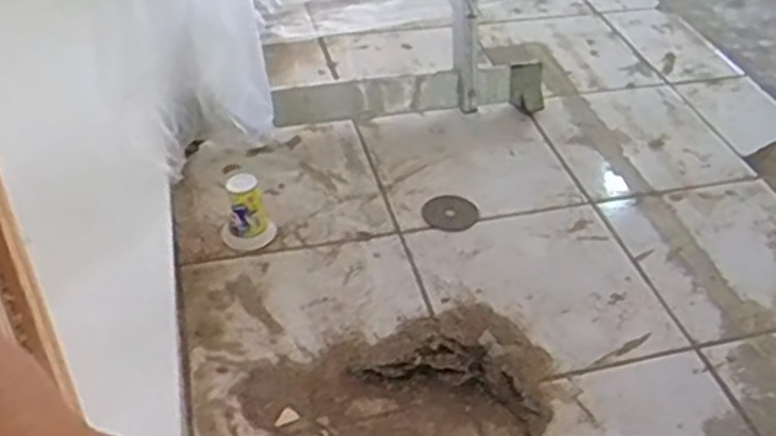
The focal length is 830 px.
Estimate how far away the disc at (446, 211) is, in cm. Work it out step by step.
Opposite edges: (421, 213), (479, 213)
True span ~ 8.5 cm
Span in pixels = 479 - 421 = 58 px
Distance = focal length * true span / span in pixels = 830 * 8.5 / 58 = 121.6 cm
